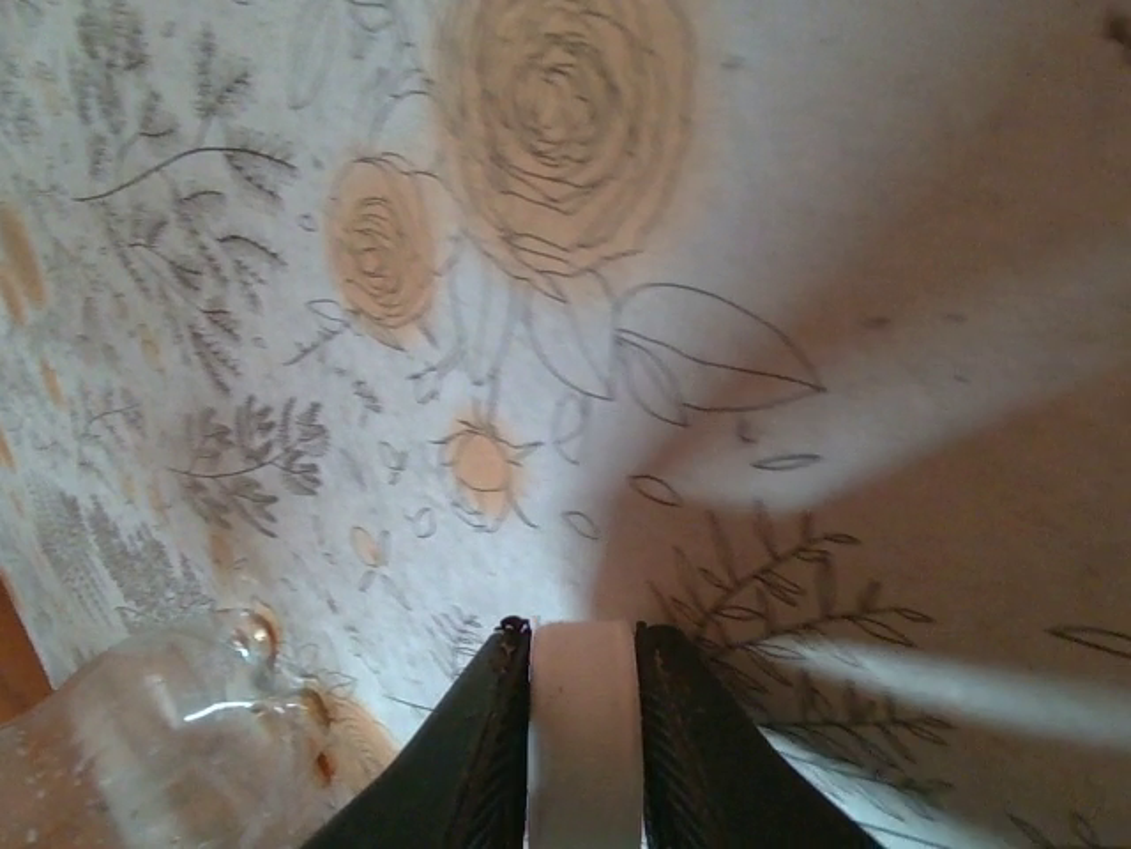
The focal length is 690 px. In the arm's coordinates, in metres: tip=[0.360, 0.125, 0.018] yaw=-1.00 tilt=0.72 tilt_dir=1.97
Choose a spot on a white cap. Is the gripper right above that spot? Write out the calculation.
White cap: pixel (584, 745)
Going straight down, the gripper lands at: (616, 634)
Gap right in the image ≈ 0.012 m, after correcting for the viewing angle (in raw pixels, the point is left of the landing spot)
Gap up in the image ≈ 0.003 m
Image right, in the arm's axes = (cos(yaw), sin(yaw)) = (cos(-1.00), sin(-1.00)) = (0.540, -0.841)
Image up, in the arm's axes = (-sin(yaw), cos(yaw)) = (0.841, 0.540)
Move = gap right × image right + gap up × image up = 0.012 × (0.540, -0.841) + 0.003 × (0.841, 0.540) = (0.009, -0.008) m
New position = tip + move = (0.360, 0.125) + (0.009, -0.008) = (0.369, 0.117) m
Distance to move = √(0.009² + (-0.008)²) = 0.012 m
Lined up (within 0.02 m)? 0.012 < 0.02, so yes
